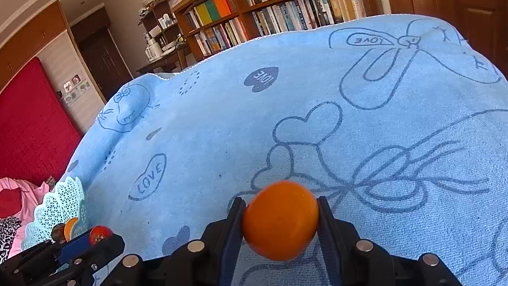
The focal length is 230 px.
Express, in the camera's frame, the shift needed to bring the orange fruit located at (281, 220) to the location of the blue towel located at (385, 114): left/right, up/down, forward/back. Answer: right 10.3 centimetres, then up 6.5 centimetres, then forward 10.5 centimetres
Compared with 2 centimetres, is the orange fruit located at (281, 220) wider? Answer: yes
